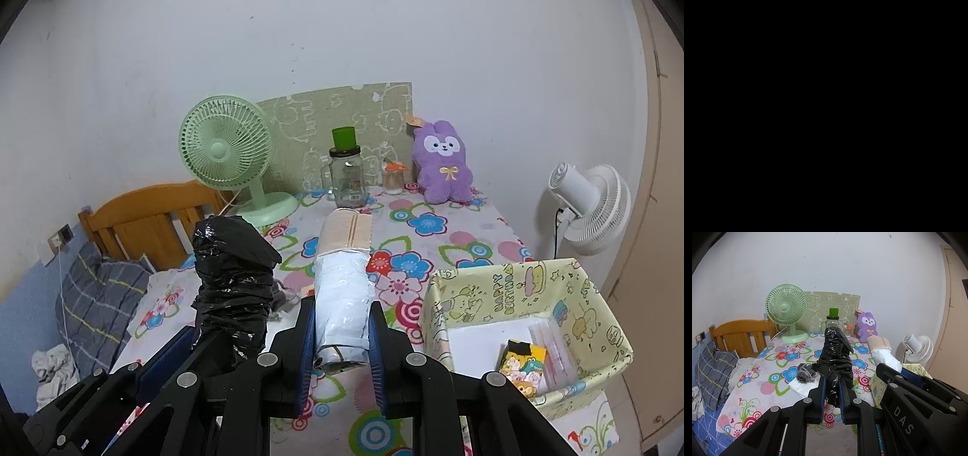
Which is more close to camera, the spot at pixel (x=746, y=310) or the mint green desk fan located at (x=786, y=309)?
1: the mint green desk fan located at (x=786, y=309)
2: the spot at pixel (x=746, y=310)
1
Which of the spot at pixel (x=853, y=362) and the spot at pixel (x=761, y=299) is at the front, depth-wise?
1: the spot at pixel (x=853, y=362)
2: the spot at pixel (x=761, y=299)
1
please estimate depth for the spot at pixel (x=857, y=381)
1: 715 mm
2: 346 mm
2
